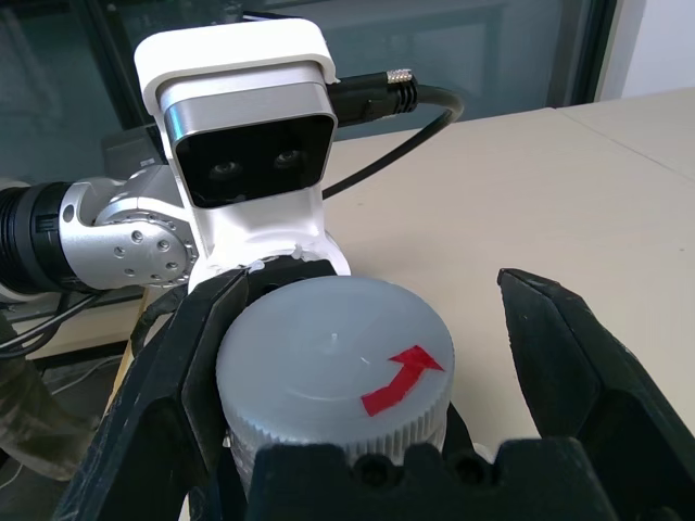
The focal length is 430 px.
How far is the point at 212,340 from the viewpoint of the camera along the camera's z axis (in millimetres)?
94

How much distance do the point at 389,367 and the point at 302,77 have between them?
0.286 feet

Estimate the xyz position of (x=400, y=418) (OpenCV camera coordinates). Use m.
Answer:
(0.012, 0.029, 0.080)

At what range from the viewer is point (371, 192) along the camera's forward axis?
51.0 cm

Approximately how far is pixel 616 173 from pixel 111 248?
522 mm

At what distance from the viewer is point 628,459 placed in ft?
0.244

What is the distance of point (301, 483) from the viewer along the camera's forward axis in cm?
5.9

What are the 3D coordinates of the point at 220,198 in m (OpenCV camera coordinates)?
(-0.037, -0.020, 0.135)

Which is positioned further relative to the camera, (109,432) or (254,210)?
(254,210)

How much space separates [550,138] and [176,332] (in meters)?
0.630

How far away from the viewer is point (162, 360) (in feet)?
0.270

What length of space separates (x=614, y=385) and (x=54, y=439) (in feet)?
3.391

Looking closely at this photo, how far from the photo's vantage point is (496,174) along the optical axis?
0.515 m

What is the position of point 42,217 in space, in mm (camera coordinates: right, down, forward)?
(-134, -20, 192)

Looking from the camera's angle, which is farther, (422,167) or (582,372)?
(422,167)

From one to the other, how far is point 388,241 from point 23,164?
99.2cm

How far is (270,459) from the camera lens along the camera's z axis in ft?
0.204

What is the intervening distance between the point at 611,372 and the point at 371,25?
1065mm

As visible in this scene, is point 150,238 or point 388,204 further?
point 388,204

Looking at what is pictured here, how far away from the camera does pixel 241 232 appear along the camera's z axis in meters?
0.158

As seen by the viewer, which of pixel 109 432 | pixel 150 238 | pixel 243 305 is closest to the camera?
pixel 109 432

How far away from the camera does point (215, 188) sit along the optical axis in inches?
5.14

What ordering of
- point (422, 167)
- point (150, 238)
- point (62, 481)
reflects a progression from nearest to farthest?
point (150, 238)
point (422, 167)
point (62, 481)
